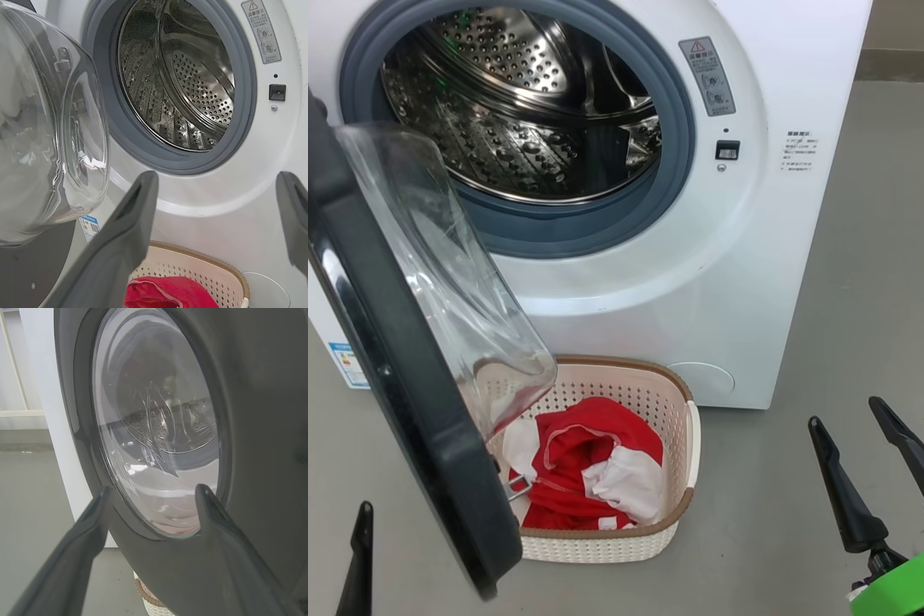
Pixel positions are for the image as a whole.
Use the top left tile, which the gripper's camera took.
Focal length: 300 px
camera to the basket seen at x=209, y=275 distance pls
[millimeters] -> 583
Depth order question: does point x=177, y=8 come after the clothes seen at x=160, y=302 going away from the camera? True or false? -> true
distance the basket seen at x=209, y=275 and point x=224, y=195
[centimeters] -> 17.9
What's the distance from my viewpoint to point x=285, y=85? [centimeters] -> 38.1
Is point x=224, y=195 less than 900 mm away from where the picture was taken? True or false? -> true
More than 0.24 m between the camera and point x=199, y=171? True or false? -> true
